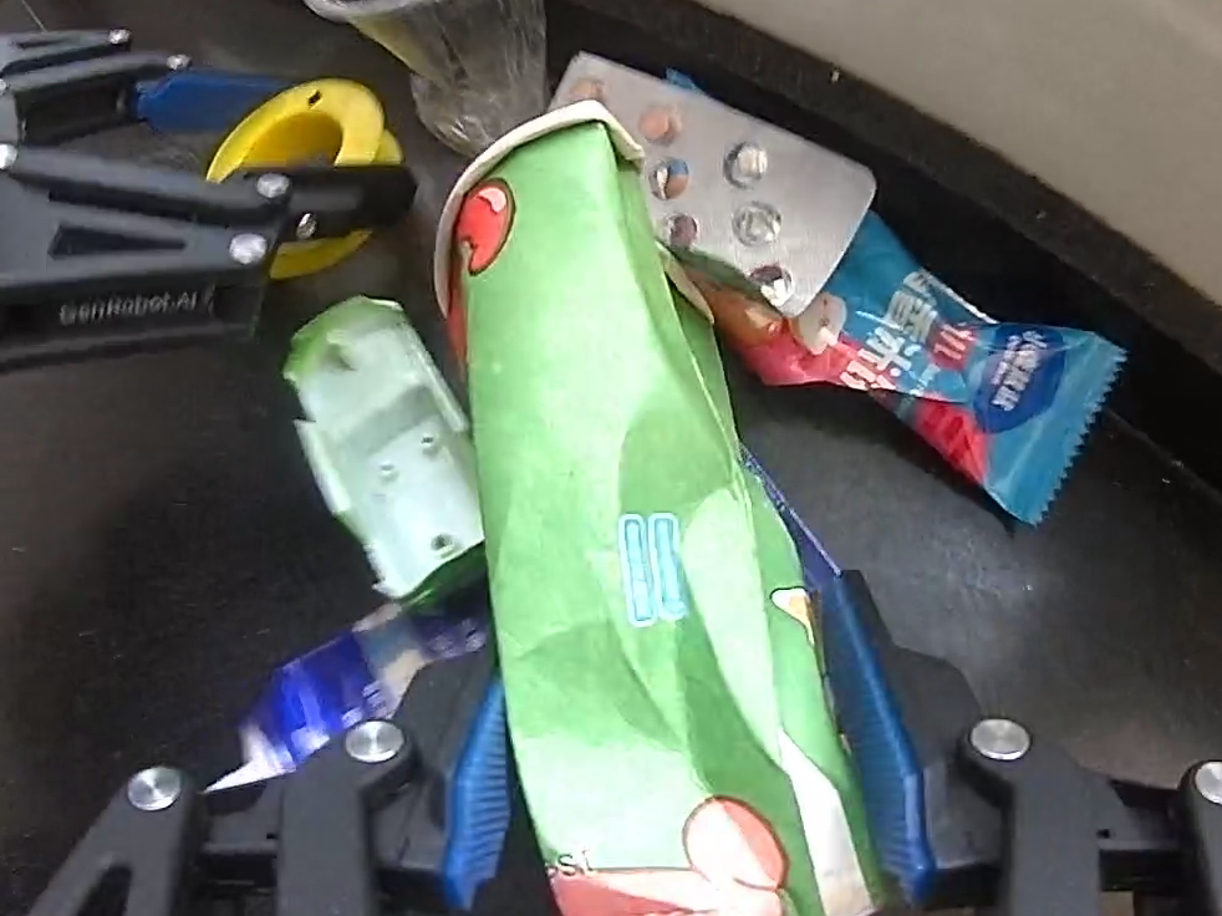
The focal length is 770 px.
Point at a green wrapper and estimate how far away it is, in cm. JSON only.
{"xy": [694, 804], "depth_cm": 8.3}
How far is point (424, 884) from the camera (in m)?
0.06
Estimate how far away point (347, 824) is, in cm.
6.1
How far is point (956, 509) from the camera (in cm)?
17.1
